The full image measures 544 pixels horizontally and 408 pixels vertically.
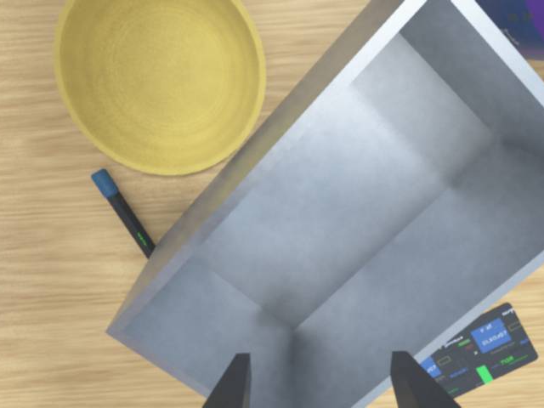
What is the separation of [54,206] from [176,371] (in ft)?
0.425

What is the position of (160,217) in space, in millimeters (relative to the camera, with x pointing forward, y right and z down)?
(250, -65, 8)

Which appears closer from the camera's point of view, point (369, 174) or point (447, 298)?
point (447, 298)

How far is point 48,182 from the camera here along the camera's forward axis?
0.243 metres

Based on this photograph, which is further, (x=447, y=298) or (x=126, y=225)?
(x=126, y=225)

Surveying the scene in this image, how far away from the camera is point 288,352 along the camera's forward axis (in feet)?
0.821

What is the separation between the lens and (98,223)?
0.252 meters

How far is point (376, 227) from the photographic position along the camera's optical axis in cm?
24.7

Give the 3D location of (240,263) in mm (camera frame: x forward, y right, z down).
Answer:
(256, -19, 36)

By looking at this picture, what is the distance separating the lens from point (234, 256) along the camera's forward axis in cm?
25.5

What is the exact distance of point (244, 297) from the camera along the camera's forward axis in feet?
0.858

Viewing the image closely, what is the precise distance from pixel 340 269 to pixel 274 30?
0.141 meters

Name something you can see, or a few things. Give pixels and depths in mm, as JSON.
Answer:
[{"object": "bowl", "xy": [161, 79], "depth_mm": 219}, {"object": "bin", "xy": [371, 213], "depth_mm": 244}, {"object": "card", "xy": [481, 352], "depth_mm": 281}, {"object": "pencil", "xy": [123, 211], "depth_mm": 239}]

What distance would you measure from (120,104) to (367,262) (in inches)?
6.50

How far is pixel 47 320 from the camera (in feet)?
0.905

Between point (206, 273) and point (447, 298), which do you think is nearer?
point (447, 298)

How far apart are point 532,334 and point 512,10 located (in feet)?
0.693

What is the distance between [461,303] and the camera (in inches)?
6.81
